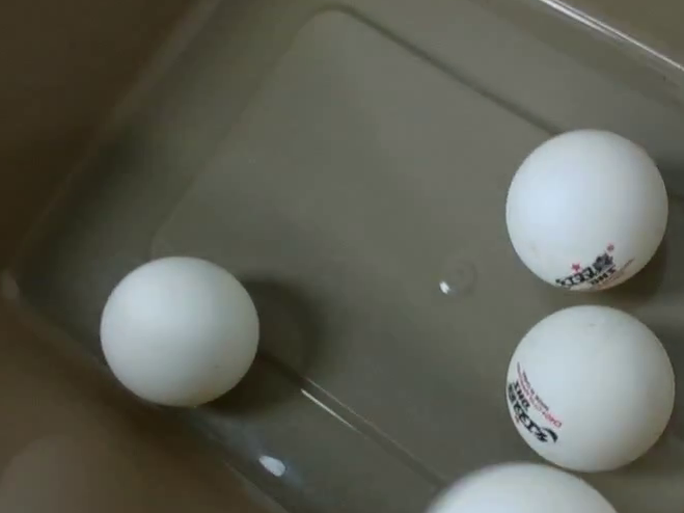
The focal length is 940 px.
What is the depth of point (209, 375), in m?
0.24
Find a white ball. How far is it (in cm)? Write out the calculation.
Position in the image: (179, 327)
Endpoints: (125, 277), (233, 386)
Size in pixels = √((233 - 125)² + (386 - 277)²) = 153 px
Physical size ≈ 3.9 cm
Distance = focal length · physical size / size in pixels = 940 · 3.9 / 153 = 24.0 cm
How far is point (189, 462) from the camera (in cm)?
25.3
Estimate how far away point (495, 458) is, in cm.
24.4
